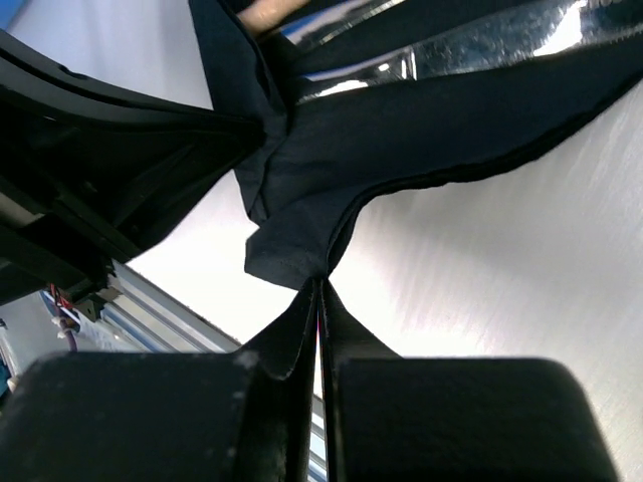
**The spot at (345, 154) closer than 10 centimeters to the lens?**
no

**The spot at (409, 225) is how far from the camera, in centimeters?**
17.3 centimeters

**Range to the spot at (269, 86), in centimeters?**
17.3 centimeters

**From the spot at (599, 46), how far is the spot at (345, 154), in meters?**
0.097 meters

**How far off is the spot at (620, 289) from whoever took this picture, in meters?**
0.135 meters

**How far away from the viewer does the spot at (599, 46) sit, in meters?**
0.115 meters

